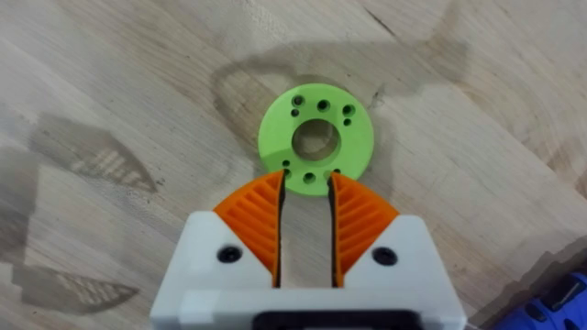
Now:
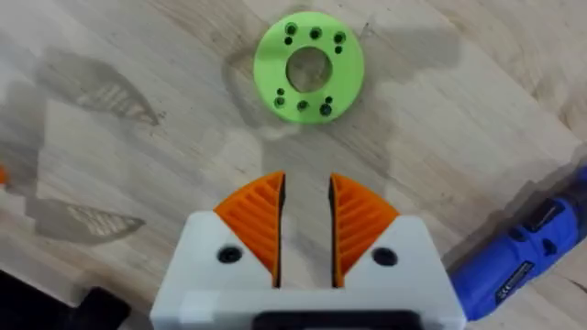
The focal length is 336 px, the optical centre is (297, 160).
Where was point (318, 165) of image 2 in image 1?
[324, 234]
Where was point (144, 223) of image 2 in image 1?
[137, 292]
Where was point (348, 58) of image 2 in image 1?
[358, 130]
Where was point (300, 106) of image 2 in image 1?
[306, 178]
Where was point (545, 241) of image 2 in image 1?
[567, 322]
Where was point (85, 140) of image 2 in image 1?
[78, 207]
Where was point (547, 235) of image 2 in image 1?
[569, 315]
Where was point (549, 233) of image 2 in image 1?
[572, 313]
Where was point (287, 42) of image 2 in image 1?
[294, 114]
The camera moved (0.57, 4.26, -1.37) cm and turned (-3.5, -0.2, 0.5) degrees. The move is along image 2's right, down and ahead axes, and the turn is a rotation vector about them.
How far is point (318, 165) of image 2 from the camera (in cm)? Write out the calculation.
In image 1: (324, 234)
Lens distortion: small
Corrected for the turn = (324, 234) rotated by (3.5, 0.2, -0.5) degrees = (325, 213)
Shift in y = 213 - 165 = 48 px
Pixels from centre = 213 - 160 = 53 px
Depth = (focal length * move down - pixels from centre * move ahead) / shift = (336 * 4.26 - 53 * (-1.37)) / 48 = (1431.36 - (-72.61)) / 48 = 1503.97 / 48 = 31.3 cm
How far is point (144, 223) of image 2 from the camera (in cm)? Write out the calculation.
In image 1: (137, 292)
Lens distortion: small
Corrected for the turn = (137, 292) rotated by (3.5, 0.2, -0.5) degrees = (143, 270)
Shift in y = 270 - 223 = 47 px
Pixels from centre = 270 - 160 = 110 px
Depth = (focal length * move down - pixels from centre * move ahead) / shift = (336 * 4.26 - 110 * (-1.37)) / 47 = (1431.36 - (-150.7)) / 47 = 1582.06 / 47 = 33.7 cm
